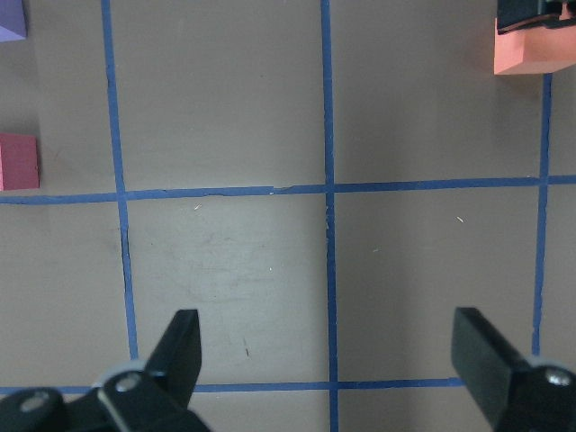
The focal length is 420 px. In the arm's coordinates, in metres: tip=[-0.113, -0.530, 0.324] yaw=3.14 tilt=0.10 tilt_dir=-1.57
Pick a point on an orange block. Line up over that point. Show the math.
Orange block: pixel (538, 49)
Spot straight below the gripper: (312, 218)
Error right in the image ≈ 0.216 m
Error up in the image ≈ 0.164 m
Image right, in the arm's axes = (cos(yaw), sin(yaw)) = (cos(3.14), sin(3.14)) = (-1.000, 0.002)
Image up, in the arm's axes = (-sin(yaw), cos(yaw)) = (-0.002, -1.000)
Move = error right × image right + error up × image up = 0.216 × (-1.000, 0.002) + 0.164 × (-0.002, -1.000) = (-0.216, -0.164) m
Goal = tip + move = (-0.113, -0.530) + (-0.216, -0.164) = (-0.329, -0.694) m
Length of the move = √((-0.216)² + (-0.164)²) = 0.271 m
Lined up before the move (within 0.02 m)? 0.271 ≥ 0.02, so no
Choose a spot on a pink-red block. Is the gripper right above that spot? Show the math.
Pink-red block: pixel (19, 157)
Spot straight below the gripper: (312, 218)
Error right in the image ≈ -0.317 m
Error up in the image ≈ 0.076 m
Image right, in the arm's axes = (cos(yaw), sin(yaw)) = (cos(3.14), sin(3.14)) = (-1.000, 0.002)
Image up, in the arm's axes = (-sin(yaw), cos(yaw)) = (-0.002, -1.000)
Move = error right × image right + error up × image up = -0.317 × (-1.000, 0.002) + 0.076 × (-0.002, -1.000) = (0.317, -0.077) m
Goal = tip + move = (-0.113, -0.530) + (0.317, -0.077) = (0.204, -0.607) m
Length of the move = √(0.317² + (-0.077)²) = 0.326 m
Lined up (within 0.02 m)? 0.326 ≥ 0.02, so no
